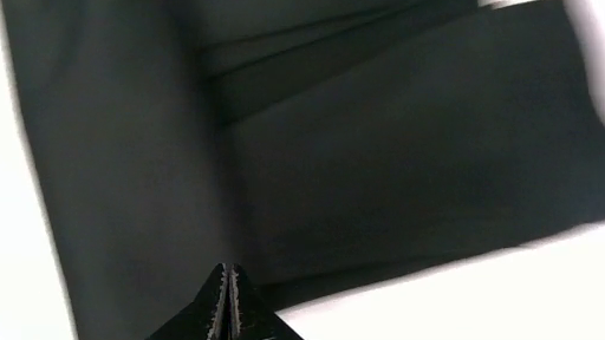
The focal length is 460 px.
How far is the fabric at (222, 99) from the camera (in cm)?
22.1
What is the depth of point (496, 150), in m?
0.22
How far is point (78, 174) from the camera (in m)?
0.23
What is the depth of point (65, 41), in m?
0.23
